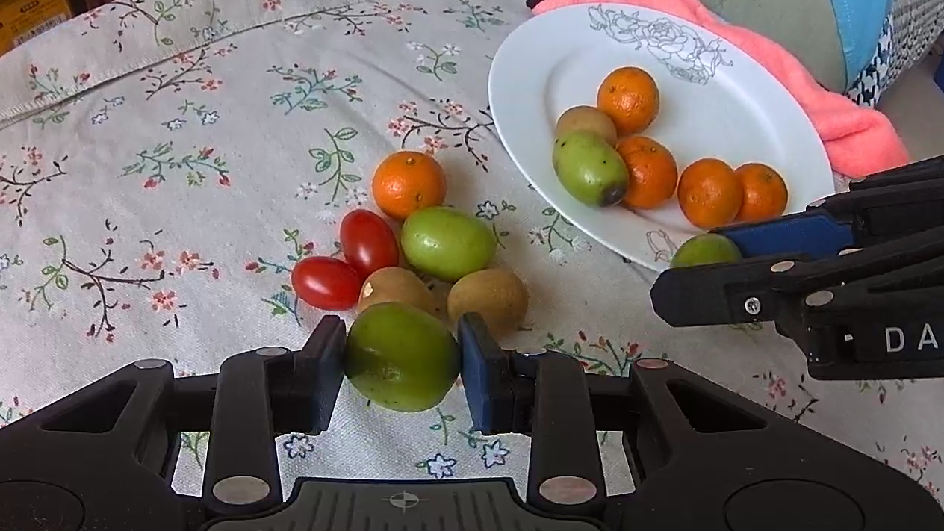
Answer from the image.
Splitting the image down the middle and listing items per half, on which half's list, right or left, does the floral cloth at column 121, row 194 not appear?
Right.

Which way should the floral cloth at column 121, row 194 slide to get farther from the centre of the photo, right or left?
Left.

